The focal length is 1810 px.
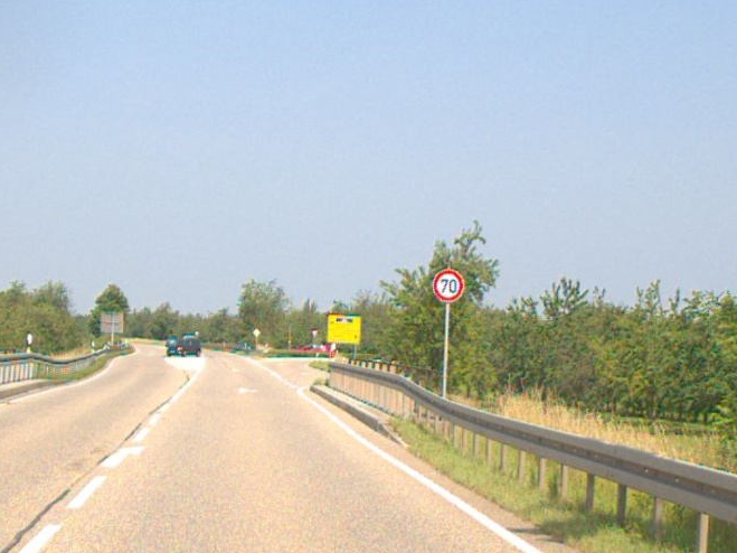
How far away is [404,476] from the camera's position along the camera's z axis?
22087 millimetres

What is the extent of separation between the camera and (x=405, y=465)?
24.3m

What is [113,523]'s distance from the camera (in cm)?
1552

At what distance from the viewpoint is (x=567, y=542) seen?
14.7 m

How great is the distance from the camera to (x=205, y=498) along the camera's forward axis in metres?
18.5

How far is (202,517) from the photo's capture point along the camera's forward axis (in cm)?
1636

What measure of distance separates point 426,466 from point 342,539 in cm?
954

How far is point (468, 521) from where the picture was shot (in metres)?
16.3

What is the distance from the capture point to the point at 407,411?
35.7 m

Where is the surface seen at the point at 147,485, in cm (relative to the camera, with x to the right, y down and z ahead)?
(-247, 222, 2001)

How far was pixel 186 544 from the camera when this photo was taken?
46.2 feet

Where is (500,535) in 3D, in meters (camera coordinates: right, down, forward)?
(1.10, 2.07, 15.14)

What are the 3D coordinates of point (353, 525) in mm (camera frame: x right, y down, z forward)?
(-129, 2080, 15778)
